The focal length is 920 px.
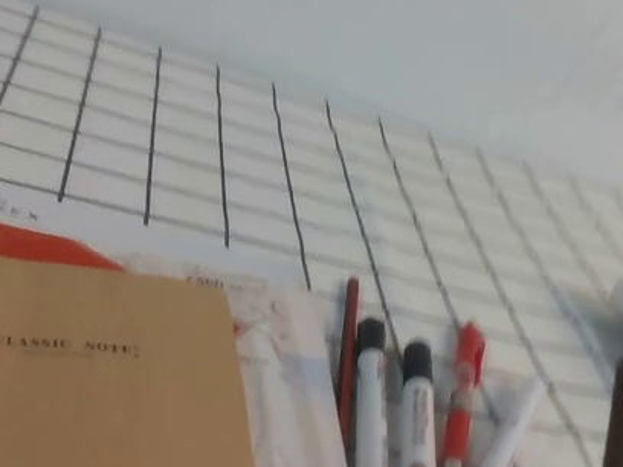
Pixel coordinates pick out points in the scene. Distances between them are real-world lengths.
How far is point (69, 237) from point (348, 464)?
0.173 meters

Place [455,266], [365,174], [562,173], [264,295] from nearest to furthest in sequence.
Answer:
[264,295], [455,266], [365,174], [562,173]

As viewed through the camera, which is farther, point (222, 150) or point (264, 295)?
point (222, 150)

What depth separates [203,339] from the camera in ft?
1.290

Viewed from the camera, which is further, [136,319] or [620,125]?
[620,125]

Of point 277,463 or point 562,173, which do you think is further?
point 562,173

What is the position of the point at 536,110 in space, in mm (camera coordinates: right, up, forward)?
(199, 109, 814)

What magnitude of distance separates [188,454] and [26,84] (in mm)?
360

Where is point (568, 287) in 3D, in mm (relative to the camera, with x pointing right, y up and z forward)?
(182, -38, 650)

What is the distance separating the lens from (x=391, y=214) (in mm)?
648

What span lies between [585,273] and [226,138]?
0.280 meters

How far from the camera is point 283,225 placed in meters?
0.580

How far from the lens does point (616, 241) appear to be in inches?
29.63

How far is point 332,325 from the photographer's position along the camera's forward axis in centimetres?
50.5

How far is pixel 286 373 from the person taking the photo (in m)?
0.420

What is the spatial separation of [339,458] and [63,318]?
5.23 inches

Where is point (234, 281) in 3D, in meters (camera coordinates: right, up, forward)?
(-0.038, -0.024, 0.460)

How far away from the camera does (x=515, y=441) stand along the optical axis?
0.453 m

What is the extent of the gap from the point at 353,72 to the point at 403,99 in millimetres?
52

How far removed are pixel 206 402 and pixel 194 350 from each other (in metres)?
0.029

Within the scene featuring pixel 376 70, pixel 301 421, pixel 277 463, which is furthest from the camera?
pixel 376 70

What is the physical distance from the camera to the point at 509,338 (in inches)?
22.13

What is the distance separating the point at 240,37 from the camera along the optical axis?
75.9 centimetres
